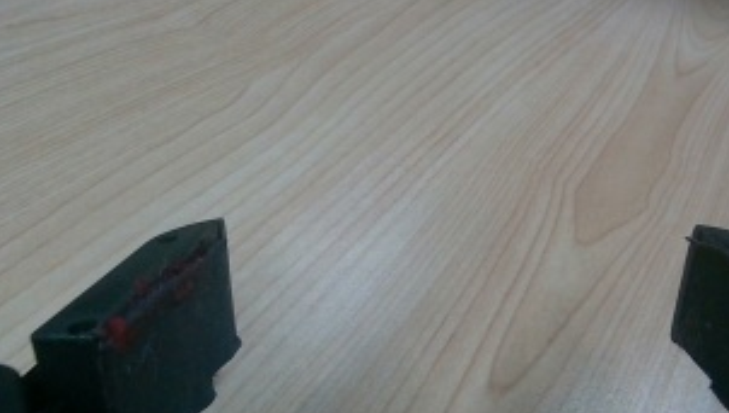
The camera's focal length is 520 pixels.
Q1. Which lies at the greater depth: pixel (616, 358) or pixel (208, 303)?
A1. Pixel (616, 358).

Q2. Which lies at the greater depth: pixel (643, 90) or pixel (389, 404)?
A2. Pixel (643, 90).

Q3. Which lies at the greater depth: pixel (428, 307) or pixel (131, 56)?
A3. Pixel (131, 56).

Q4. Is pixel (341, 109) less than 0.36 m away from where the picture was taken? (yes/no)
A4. Yes.

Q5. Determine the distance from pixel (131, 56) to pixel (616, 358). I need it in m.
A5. Approximately 0.199 m.

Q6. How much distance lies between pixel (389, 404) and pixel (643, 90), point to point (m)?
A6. Approximately 0.180 m.

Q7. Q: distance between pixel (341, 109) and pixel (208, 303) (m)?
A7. Approximately 0.122 m.

